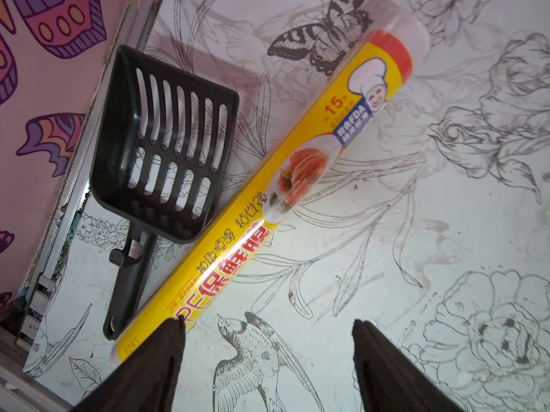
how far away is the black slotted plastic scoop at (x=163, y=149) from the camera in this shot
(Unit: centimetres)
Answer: 19.7 centimetres.
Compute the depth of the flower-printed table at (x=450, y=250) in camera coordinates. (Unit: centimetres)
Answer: 18.3 centimetres.
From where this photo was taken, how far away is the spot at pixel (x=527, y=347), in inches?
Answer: 7.2 inches.
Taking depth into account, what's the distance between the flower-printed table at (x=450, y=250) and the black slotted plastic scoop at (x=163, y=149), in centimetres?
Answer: 24.5 centimetres.
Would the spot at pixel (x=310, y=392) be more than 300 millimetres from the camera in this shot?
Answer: No.
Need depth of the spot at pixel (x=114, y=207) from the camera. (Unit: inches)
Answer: 7.2 inches.
